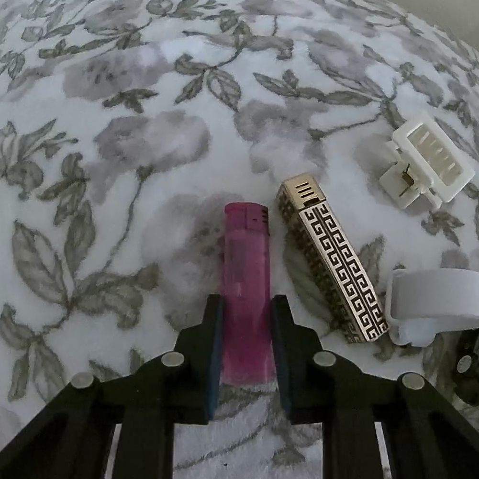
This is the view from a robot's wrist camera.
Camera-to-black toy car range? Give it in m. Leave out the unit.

0.104

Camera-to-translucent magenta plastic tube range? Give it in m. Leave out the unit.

0.119

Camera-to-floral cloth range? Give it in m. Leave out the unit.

0.142

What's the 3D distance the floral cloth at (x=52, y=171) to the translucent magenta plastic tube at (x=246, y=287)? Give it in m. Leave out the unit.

0.127

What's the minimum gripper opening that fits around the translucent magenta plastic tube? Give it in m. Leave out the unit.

0.020

